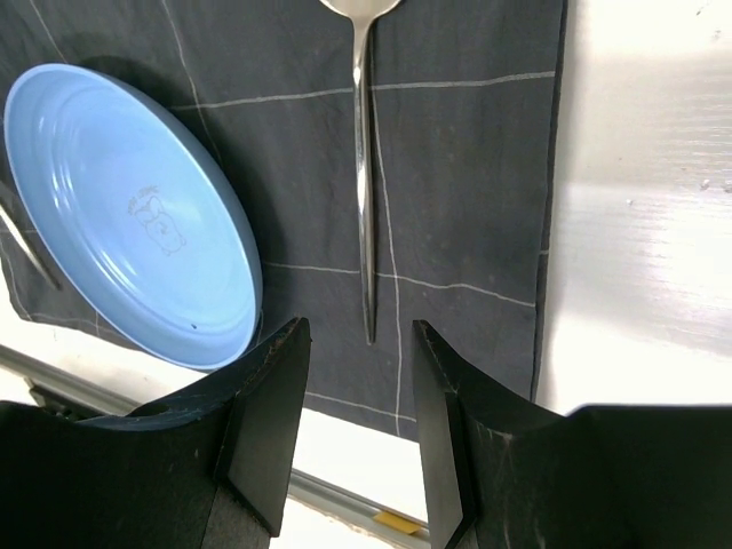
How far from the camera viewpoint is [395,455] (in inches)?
12.20

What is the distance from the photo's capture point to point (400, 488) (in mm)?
328

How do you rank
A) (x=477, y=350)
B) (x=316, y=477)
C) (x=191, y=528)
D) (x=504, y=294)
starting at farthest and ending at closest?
(x=316, y=477)
(x=477, y=350)
(x=504, y=294)
(x=191, y=528)

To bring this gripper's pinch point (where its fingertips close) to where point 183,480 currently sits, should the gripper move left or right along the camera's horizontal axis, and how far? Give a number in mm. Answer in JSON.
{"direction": "left", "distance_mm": 18}

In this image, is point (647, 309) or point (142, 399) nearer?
point (647, 309)

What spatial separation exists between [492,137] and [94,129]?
0.781 ft

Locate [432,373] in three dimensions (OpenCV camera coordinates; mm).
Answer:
(12, 22, 96)

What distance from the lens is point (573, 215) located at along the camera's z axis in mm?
173

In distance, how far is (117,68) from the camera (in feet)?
0.772

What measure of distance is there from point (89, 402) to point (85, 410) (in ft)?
0.063

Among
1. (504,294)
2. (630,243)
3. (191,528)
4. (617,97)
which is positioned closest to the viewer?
(191,528)

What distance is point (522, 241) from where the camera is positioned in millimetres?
184

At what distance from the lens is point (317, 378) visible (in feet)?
0.956

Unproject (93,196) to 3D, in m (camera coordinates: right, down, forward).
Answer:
(-0.194, -0.051, 0.304)

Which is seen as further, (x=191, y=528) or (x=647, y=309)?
(x=647, y=309)

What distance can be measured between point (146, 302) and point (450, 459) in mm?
326

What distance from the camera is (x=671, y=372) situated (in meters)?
0.188

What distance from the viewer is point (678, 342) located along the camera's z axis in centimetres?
18.0

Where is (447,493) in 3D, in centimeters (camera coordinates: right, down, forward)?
(1.2, 3.7, 7.4)

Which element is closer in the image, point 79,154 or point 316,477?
point 79,154

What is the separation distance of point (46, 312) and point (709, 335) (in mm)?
512

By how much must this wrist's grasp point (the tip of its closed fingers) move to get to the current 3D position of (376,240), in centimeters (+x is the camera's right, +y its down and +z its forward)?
(0.6, -3.4, 7.0)

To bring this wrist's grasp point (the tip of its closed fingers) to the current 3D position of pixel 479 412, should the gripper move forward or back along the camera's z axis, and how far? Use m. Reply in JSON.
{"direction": "back", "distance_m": 0.076}

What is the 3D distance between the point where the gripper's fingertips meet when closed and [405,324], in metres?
0.092

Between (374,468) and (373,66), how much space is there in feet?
0.896

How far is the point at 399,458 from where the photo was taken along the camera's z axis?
12.15 inches

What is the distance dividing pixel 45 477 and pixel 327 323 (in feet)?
0.751
